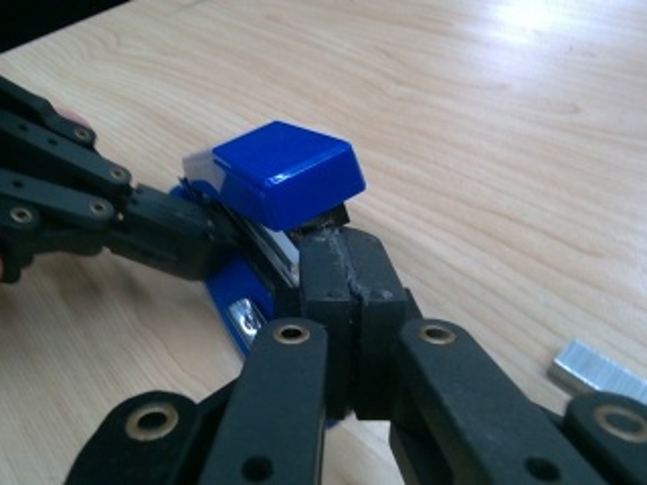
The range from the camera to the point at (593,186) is 20.2 cm.
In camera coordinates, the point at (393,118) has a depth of 25.1 cm.
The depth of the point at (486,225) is 19.1 cm.
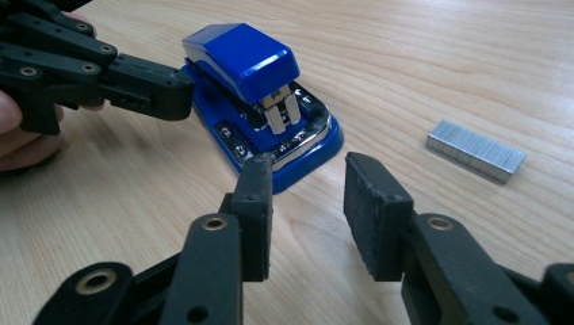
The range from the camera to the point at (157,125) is 19.9 cm.
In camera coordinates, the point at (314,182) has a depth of 14.3 cm.
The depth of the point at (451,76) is 16.4 cm.
